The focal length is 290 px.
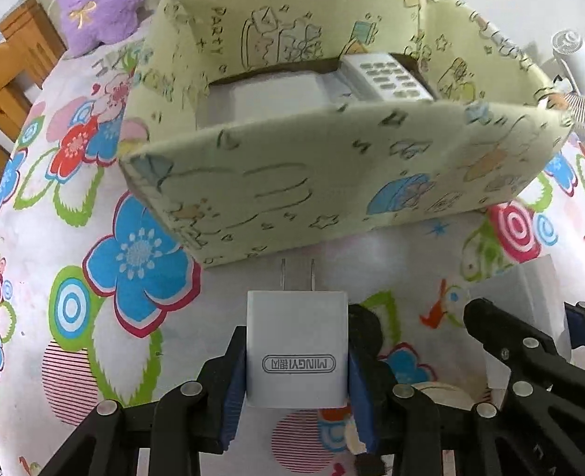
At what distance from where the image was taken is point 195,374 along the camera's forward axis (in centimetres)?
13.3

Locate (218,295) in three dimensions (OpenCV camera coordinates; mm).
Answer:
(-40, 31, 148)

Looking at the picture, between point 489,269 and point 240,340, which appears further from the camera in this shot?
point 489,269

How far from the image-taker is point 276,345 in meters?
0.099

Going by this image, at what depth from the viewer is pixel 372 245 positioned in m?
0.158

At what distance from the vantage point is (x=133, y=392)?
127 mm

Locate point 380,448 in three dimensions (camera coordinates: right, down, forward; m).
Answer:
(0.023, 0.055, 0.058)

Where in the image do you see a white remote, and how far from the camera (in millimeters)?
(387, 77), 172 millimeters

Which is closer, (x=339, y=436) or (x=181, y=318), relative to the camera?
(x=339, y=436)

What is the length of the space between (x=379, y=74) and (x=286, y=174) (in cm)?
14.7

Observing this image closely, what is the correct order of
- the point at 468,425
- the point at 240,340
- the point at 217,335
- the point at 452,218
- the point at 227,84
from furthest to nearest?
the point at 227,84, the point at 452,218, the point at 217,335, the point at 240,340, the point at 468,425

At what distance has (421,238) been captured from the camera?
16.0 cm

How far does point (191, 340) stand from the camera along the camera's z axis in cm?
14.0

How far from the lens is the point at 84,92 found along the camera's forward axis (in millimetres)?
228

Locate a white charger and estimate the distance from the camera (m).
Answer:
(297, 346), 0.099 m

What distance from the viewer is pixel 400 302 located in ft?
0.480

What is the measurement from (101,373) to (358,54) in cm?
28.7

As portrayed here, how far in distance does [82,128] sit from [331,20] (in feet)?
0.770

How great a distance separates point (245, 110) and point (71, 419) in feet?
0.730
